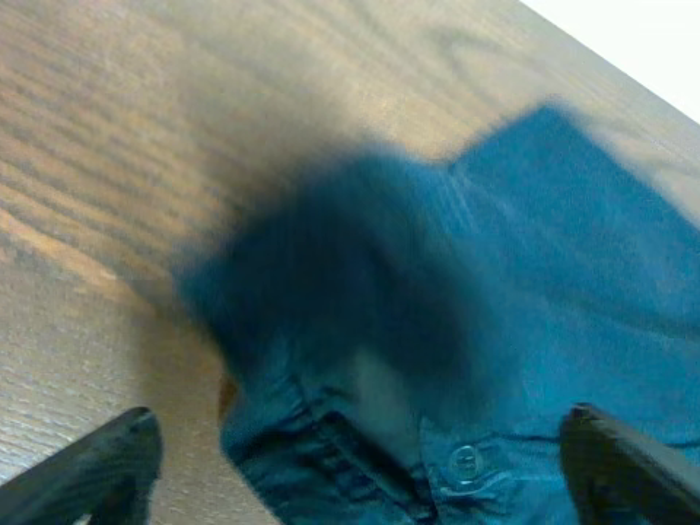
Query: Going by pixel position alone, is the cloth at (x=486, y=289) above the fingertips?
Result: Yes
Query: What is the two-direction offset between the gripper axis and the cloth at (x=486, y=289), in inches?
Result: Right 3.0in, then down 2.7in
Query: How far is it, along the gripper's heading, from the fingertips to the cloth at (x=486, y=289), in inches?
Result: 7.1in
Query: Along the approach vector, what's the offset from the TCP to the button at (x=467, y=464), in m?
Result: 0.107m
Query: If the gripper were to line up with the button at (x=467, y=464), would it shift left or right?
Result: Right
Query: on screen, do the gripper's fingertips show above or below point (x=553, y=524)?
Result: Above
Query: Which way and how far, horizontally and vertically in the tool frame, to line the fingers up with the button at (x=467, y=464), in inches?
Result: Right 2.2in, then down 5.2in
